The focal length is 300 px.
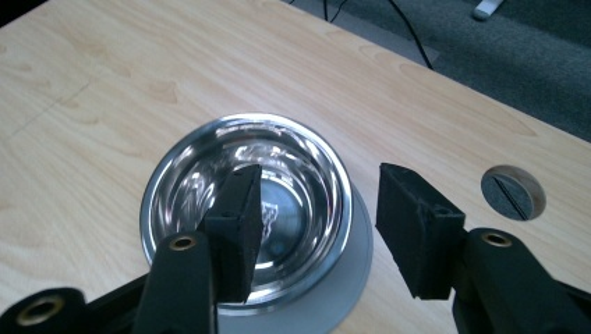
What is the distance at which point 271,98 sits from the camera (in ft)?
0.987

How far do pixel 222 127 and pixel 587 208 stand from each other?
11.58 inches

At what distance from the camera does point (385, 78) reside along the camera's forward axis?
1.014 ft

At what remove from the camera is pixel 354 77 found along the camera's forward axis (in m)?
0.311

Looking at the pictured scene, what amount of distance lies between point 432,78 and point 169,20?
12.06 inches

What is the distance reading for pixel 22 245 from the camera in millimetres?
238

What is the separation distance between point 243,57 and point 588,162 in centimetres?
33.7

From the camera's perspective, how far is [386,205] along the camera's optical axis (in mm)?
95

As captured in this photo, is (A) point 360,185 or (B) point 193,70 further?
(B) point 193,70

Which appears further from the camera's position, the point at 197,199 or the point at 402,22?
the point at 402,22

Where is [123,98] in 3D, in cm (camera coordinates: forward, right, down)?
(30.5, -17.4, -7.0)

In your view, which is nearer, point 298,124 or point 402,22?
point 298,124

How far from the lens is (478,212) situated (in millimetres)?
242

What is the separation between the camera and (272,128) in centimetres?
22.2

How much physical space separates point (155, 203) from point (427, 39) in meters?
1.430

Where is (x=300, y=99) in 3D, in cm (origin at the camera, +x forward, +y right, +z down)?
(29.9, 0.5, -6.6)

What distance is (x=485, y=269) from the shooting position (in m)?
0.059

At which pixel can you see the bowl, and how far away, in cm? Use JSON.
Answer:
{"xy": [211, 173], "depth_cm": 23.3}
